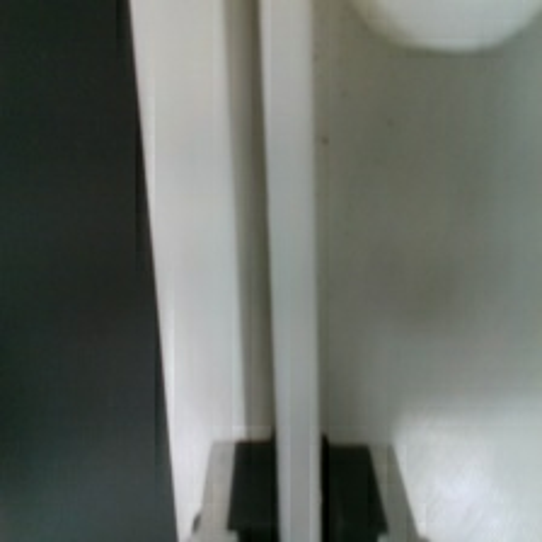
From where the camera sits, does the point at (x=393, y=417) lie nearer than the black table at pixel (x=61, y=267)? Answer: Yes.
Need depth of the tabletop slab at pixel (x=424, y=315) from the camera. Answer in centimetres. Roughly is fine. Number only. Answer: 8
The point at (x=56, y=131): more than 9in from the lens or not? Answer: No.
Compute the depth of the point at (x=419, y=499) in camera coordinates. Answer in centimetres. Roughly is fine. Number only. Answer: 8
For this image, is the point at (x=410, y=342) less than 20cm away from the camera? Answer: Yes.
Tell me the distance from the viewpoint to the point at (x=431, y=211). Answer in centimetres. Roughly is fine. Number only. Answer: 7
